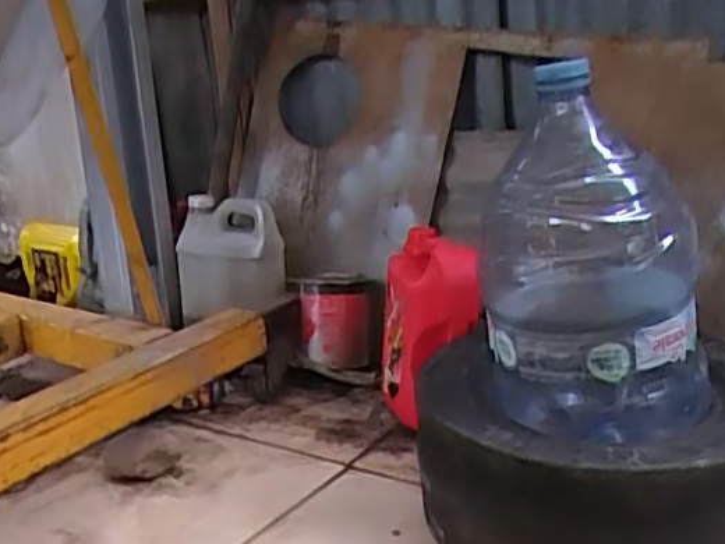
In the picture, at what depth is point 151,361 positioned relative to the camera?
1.169 metres

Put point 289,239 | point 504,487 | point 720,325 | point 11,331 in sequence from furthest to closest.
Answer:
1. point 289,239
2. point 11,331
3. point 720,325
4. point 504,487

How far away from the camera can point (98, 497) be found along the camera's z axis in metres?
1.155

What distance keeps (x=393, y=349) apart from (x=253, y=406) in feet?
0.898

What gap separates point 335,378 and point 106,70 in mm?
665

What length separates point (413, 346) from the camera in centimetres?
125.1

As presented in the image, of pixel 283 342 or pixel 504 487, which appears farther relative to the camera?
pixel 283 342

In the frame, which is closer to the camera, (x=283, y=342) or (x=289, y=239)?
(x=283, y=342)

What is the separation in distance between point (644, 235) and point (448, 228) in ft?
2.026

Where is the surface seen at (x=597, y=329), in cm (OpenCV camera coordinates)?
(23.7, 5.8, 82.3)

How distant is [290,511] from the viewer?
3.466 ft

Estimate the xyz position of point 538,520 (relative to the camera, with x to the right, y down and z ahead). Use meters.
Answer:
(0.177, 0.250, 0.821)

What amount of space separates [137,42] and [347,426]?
85.8cm

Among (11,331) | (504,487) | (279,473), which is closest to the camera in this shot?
(504,487)

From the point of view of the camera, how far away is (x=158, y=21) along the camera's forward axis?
1849mm

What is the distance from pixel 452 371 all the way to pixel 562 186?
30.1 centimetres

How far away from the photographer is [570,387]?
0.878 m

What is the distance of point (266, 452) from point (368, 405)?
19.4 centimetres

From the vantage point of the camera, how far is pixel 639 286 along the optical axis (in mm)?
835

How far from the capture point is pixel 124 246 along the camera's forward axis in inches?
53.96

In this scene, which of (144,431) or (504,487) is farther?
(144,431)

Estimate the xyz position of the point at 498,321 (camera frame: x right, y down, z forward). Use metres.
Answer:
(0.152, 0.055, 0.914)

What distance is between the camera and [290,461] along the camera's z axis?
3.996ft
